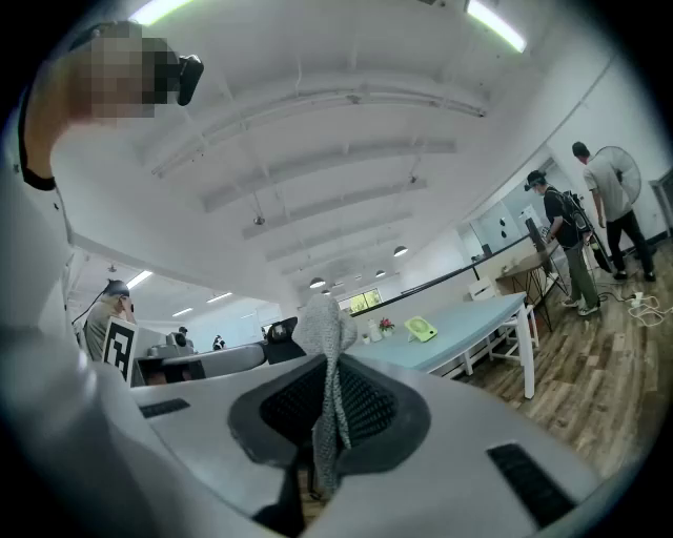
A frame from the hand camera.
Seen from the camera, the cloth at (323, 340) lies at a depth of 0.1 meters.
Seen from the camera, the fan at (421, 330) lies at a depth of 0.8 meters.
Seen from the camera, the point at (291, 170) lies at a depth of 2.5 meters.
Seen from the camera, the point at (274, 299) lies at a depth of 5.2 meters.
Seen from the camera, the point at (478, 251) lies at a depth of 4.3 meters.
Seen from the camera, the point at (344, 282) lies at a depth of 7.5 meters.
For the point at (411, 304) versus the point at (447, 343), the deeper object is the point at (411, 304).
